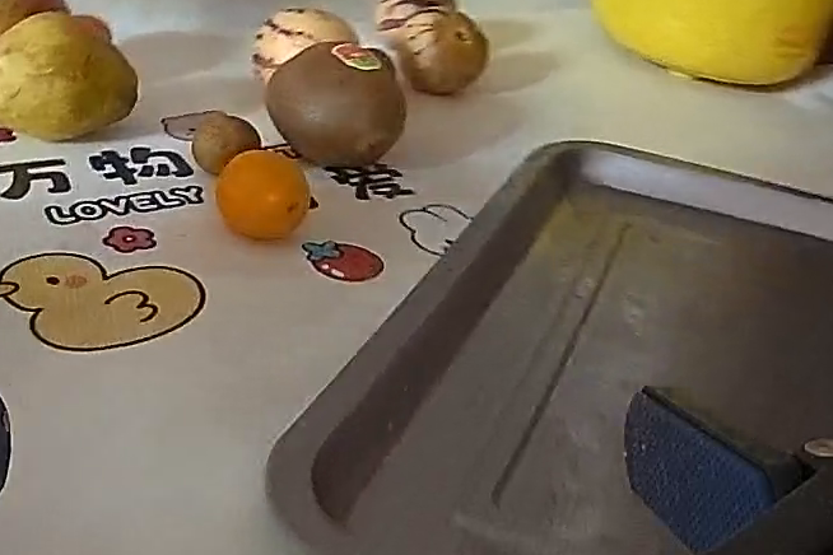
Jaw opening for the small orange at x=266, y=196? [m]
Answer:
The small orange at x=266, y=196: about 0.034 m.
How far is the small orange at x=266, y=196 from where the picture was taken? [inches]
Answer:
Maybe 13.5 in.
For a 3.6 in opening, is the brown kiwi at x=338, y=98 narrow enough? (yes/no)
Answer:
Yes
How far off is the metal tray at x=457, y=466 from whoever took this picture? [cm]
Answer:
That's 25.0 cm.
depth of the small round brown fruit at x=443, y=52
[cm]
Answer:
Estimated at 49.8 cm.
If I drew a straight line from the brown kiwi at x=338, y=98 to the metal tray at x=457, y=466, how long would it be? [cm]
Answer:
Roughly 18.6 cm in a straight line.
